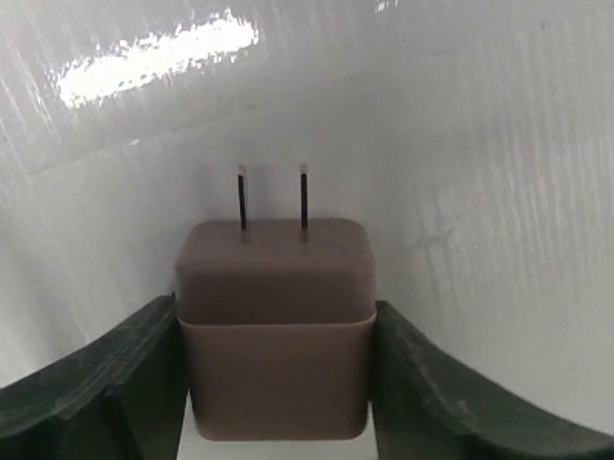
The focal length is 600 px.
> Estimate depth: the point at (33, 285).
Approx. 0.148m.
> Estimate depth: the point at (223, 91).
Approx. 0.132m.
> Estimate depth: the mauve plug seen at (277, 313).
Approx. 0.121m.
